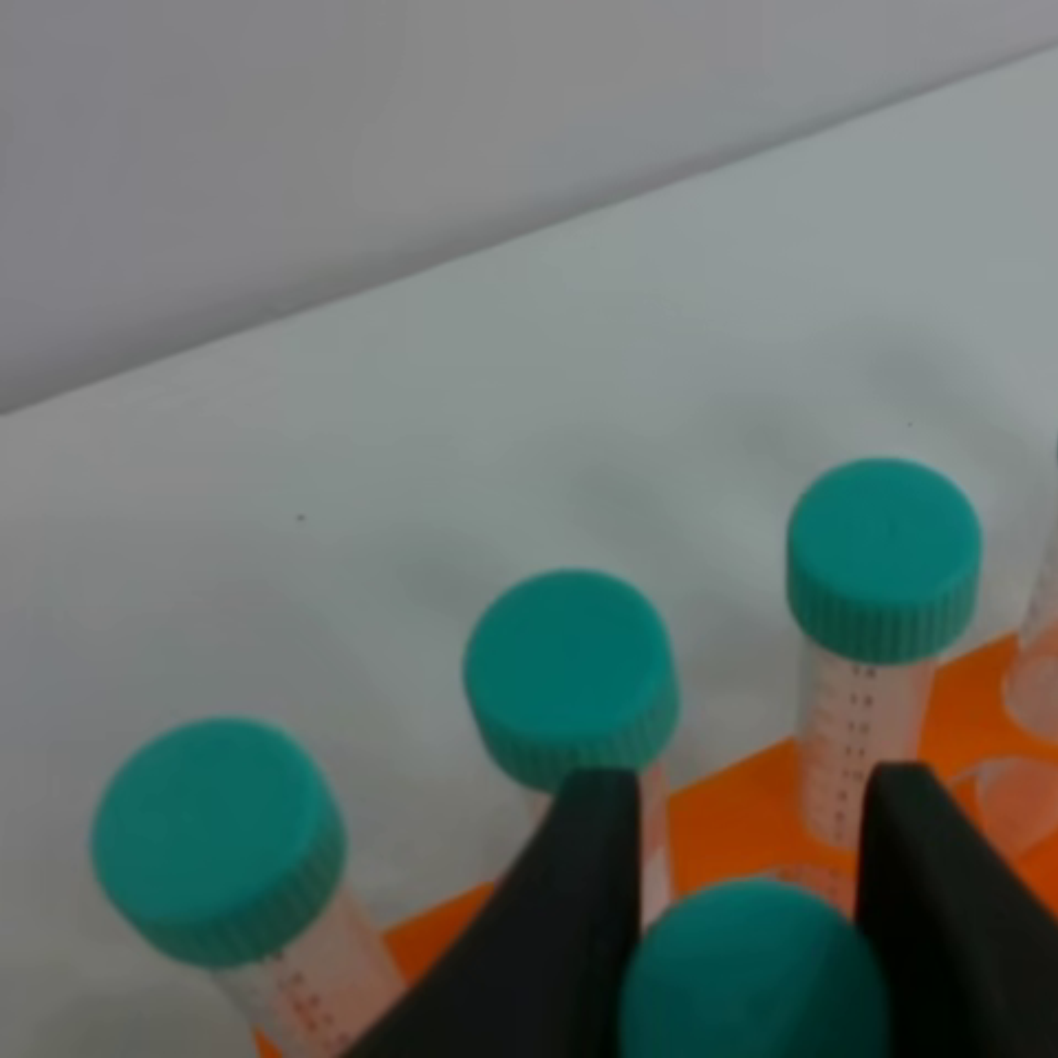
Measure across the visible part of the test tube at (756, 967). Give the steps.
True size: about 1.9 cm
Endpoints: (629, 967), (876, 967)
Apparent size = 876 - 629 = 247 px
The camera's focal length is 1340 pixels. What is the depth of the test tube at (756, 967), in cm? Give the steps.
Distance from the camera = focal length * true size / apparent size = 1340 * 1.9 / 247 = 10.3 cm
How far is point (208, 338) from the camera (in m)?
0.371
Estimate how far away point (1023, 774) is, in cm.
20.8
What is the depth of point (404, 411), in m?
0.338
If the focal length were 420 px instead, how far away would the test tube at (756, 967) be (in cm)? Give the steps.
Distance from the camera = focal length * true size / apparent size = 420 * 1.9 / 247 = 3.2 cm
